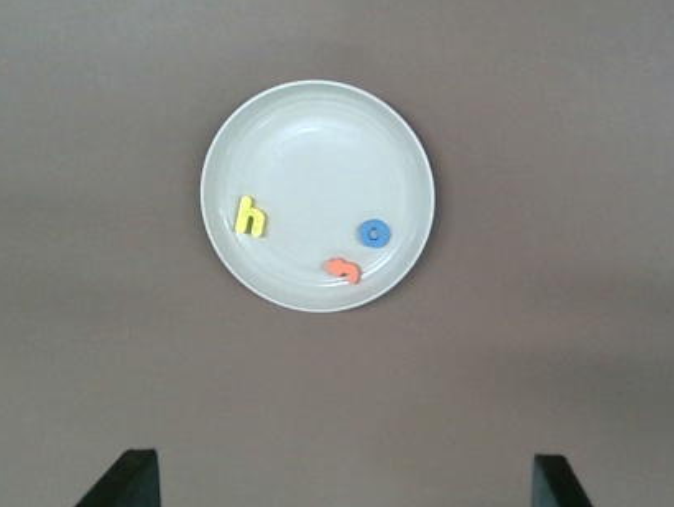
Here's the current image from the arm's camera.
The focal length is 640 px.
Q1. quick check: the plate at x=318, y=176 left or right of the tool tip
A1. Left.

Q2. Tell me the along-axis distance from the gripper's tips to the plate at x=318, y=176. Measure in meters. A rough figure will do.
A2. 0.40 m.

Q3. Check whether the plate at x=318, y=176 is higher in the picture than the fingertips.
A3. Yes.

